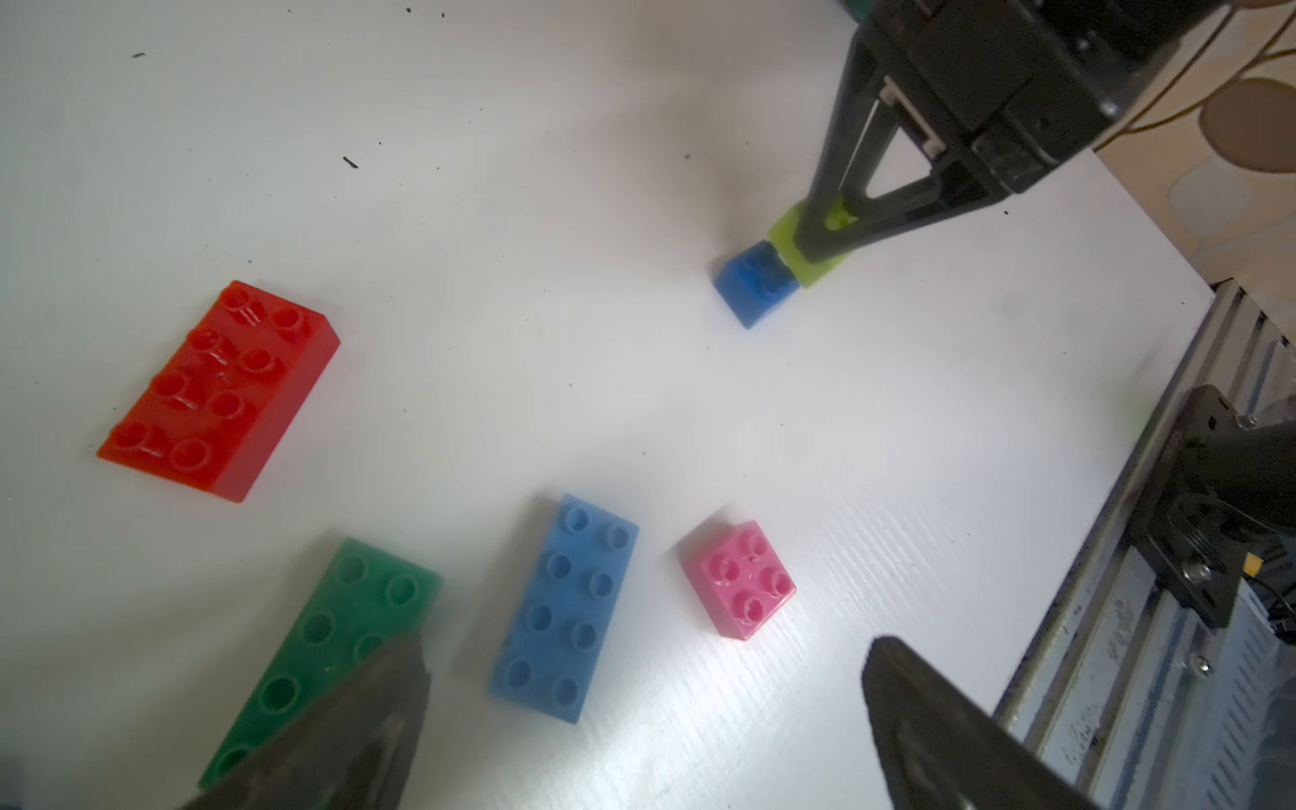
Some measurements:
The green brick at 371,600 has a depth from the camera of 0.138 m.
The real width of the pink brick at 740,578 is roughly 0.035 m.
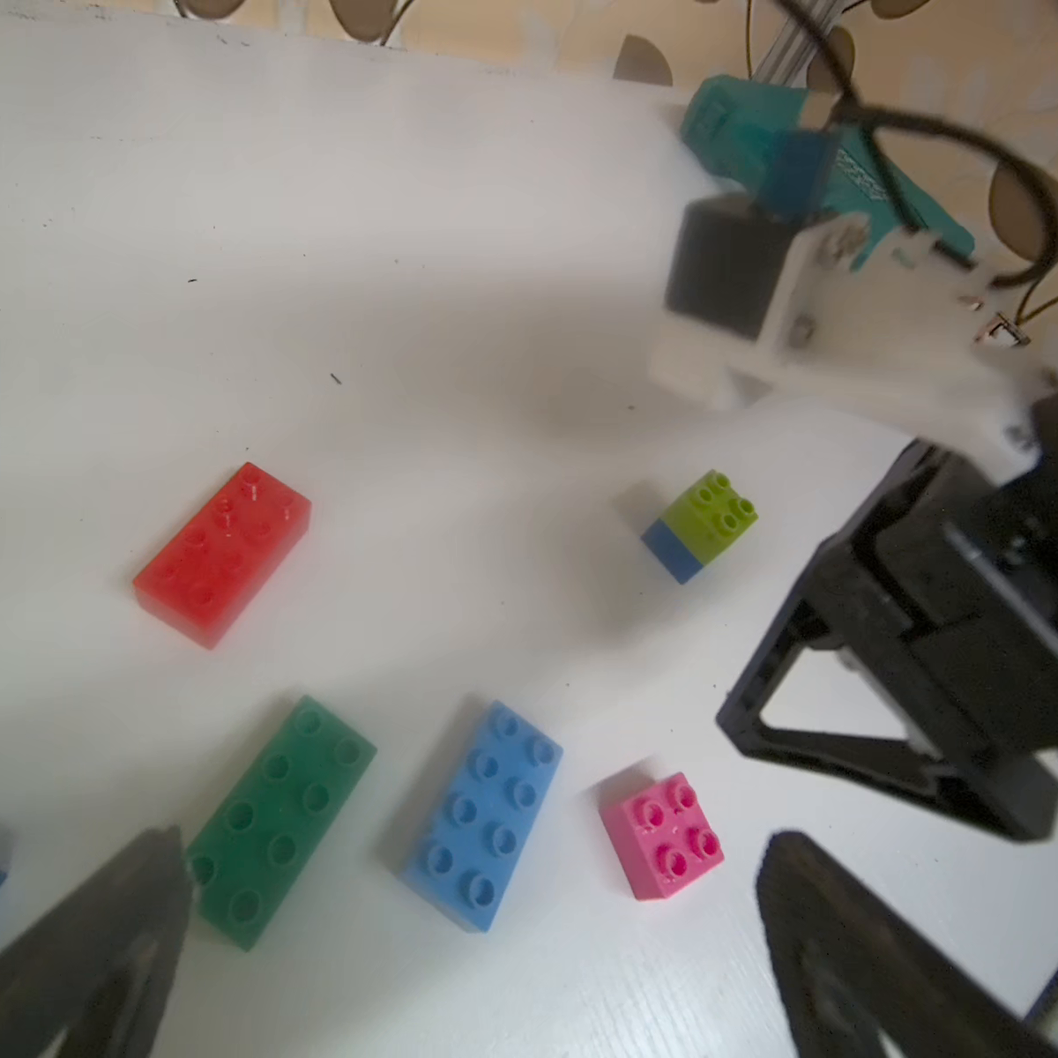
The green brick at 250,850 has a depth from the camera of 0.176 m.
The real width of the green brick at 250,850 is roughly 0.030 m.
